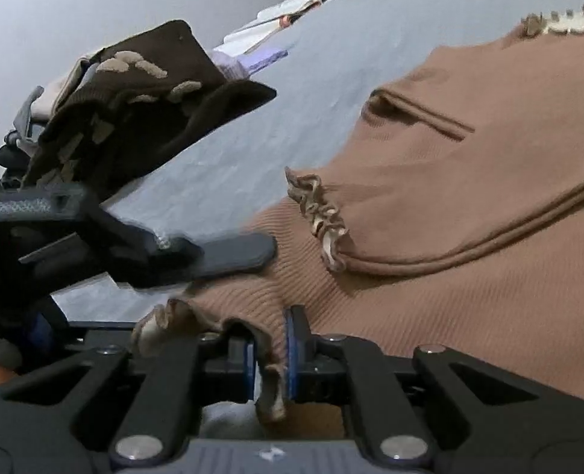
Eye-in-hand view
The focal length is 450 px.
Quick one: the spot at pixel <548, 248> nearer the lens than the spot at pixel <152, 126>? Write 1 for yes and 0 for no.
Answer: 1
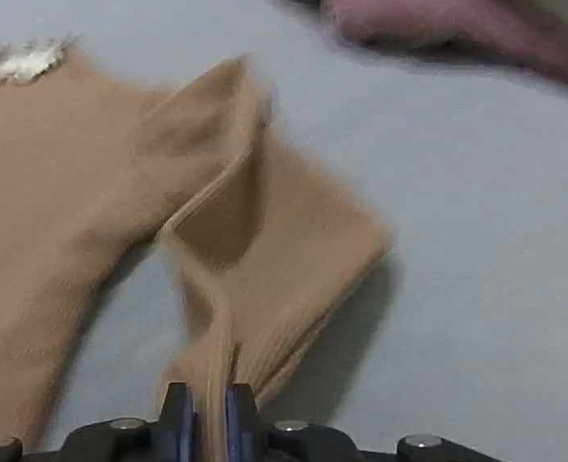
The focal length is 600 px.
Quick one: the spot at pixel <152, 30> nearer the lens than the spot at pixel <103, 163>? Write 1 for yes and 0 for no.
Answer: 0
